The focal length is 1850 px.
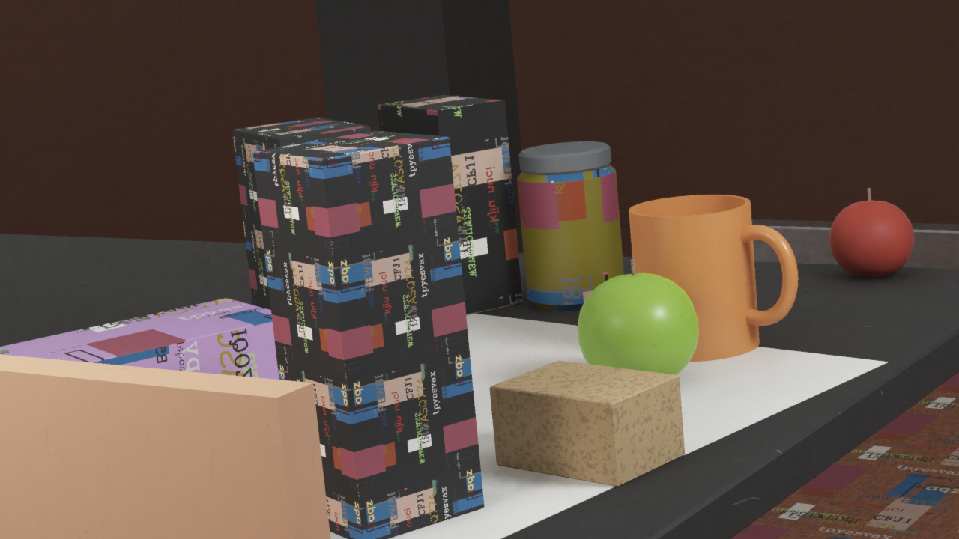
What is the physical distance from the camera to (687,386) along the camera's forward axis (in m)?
1.159

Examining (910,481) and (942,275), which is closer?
(942,275)

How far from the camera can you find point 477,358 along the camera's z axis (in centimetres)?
127.8

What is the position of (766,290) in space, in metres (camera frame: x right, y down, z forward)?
(0.218, 0.016, 1.408)

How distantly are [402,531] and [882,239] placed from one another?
0.585 m

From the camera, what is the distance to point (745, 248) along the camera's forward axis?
3.998 ft

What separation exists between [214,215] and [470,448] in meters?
4.219

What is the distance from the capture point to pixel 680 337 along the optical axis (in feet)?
3.741

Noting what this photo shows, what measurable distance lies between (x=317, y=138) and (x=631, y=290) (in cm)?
27.2

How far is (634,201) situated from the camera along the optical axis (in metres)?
4.338

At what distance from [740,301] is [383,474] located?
37.6 centimetres

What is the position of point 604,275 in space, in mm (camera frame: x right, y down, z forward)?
(94, 4, 1395)

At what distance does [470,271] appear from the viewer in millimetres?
1411

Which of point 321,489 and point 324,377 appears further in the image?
point 324,377

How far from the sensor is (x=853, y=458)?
10.146 ft

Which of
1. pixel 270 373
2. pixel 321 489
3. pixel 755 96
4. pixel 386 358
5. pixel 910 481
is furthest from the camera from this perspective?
pixel 755 96

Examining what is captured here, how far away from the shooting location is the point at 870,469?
3.027 meters
